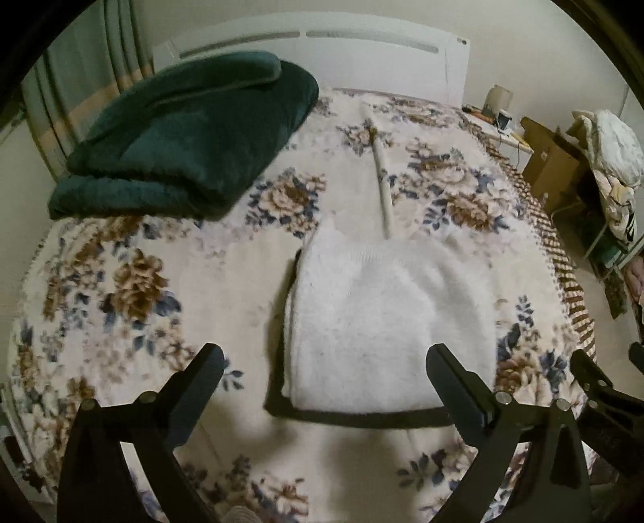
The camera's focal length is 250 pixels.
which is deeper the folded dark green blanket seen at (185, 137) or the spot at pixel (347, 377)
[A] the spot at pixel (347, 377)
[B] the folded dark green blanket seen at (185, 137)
B
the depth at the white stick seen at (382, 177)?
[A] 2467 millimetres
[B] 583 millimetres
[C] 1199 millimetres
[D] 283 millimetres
B
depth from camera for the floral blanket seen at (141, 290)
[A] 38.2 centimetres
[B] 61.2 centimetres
A
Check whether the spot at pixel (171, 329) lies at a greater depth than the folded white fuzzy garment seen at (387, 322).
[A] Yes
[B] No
A
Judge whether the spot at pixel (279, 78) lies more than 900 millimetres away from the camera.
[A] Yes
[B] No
B
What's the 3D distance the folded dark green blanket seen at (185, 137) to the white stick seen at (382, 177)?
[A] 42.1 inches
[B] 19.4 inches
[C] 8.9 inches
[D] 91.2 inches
B
